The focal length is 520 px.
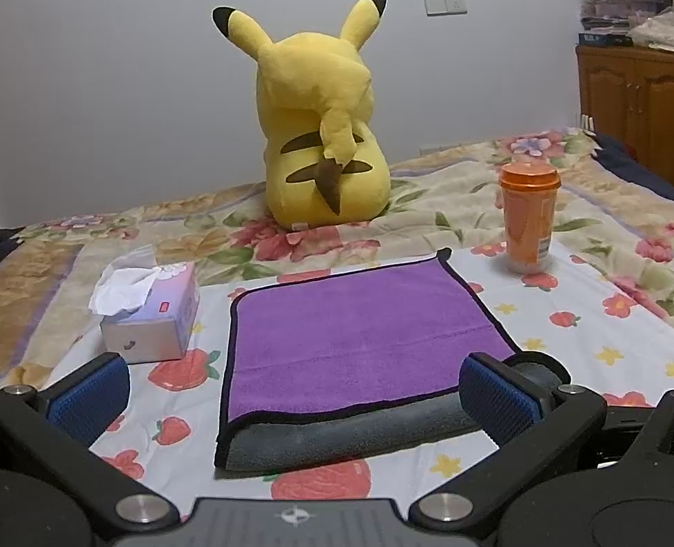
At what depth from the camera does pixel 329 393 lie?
0.467m

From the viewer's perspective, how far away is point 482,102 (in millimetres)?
1906

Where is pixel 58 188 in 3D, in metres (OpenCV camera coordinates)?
(-1.093, -0.325, 1.790)

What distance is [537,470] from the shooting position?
0.073m

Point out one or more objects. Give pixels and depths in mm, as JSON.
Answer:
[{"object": "tissue box", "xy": [151, 316], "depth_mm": 527}, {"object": "floral bed", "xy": [658, 236], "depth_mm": 722}, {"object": "orange cup", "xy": [529, 218], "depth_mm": 607}, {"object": "yellow plush", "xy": [324, 147], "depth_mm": 854}, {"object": "purple towel", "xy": [354, 340], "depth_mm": 547}]

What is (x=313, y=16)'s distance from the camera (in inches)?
66.46

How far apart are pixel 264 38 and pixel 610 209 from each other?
738mm

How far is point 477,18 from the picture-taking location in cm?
176.0

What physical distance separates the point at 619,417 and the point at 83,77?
78.02 inches

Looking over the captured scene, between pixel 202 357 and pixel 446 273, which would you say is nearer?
pixel 202 357

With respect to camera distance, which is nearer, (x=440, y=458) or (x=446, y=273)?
(x=440, y=458)

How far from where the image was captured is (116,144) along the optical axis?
1760 millimetres

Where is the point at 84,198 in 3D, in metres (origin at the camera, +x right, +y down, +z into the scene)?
(-0.988, -0.285, 1.825)

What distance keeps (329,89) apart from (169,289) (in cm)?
44.5

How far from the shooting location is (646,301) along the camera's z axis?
0.550 meters

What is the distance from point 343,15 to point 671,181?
4.356 feet

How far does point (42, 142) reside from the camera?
1.703 metres

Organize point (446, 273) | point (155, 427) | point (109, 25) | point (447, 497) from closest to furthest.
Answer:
point (447, 497), point (155, 427), point (446, 273), point (109, 25)
